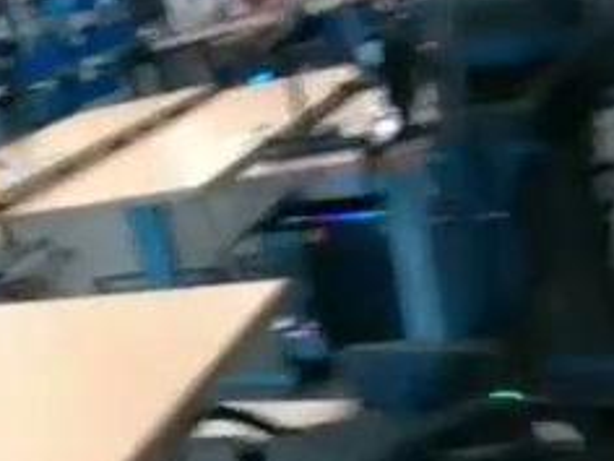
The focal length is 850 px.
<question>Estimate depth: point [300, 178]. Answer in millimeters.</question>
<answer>2120 millimeters</answer>
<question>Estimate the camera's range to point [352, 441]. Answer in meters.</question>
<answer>0.266 meters</answer>
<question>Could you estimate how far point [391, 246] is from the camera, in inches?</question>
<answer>90.5 inches</answer>
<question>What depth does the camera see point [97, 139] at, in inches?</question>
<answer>119.9 inches</answer>
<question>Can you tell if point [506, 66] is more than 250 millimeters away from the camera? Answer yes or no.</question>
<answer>yes</answer>
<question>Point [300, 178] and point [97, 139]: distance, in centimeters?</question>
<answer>120.3 centimeters</answer>
